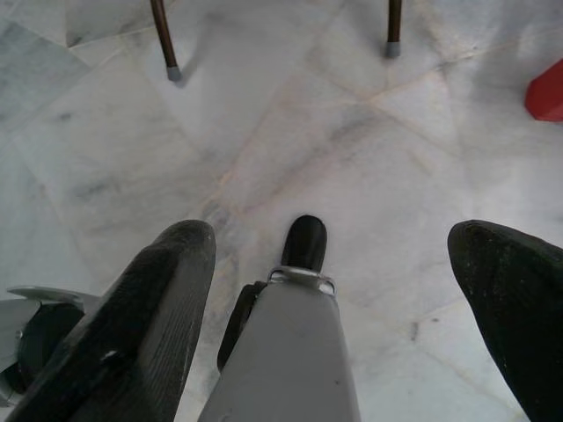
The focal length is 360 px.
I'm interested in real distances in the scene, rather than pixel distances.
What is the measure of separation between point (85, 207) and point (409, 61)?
0.693 metres

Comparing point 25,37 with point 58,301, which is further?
point 25,37

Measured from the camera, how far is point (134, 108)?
2.331 feet

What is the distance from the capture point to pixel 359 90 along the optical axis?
643 mm

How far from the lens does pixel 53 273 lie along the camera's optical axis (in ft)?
2.469

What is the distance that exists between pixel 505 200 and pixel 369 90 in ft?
1.008

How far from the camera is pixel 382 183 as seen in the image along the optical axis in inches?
25.04

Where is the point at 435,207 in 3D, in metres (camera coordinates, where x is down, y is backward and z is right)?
(0.007, -0.622, 0.283)

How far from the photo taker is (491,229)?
0.088m

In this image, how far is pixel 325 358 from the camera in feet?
0.594

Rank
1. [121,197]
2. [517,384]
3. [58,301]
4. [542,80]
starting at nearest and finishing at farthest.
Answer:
[517,384], [58,301], [542,80], [121,197]

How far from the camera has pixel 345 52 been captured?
0.645 metres

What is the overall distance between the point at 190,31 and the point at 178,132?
19.7 centimetres

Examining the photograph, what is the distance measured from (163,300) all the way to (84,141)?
2.550ft

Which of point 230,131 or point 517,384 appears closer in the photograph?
point 517,384

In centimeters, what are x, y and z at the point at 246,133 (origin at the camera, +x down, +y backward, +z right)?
(-13.5, -67.3, -5.5)

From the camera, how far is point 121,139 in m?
0.716

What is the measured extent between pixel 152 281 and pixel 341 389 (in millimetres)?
127

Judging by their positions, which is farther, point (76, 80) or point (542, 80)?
point (76, 80)

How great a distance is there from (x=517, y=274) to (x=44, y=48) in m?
0.920

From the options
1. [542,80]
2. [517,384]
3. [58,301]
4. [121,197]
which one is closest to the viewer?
[517,384]

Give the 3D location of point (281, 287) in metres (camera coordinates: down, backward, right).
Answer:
(0.066, -0.280, 0.005)

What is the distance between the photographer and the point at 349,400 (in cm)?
15.4
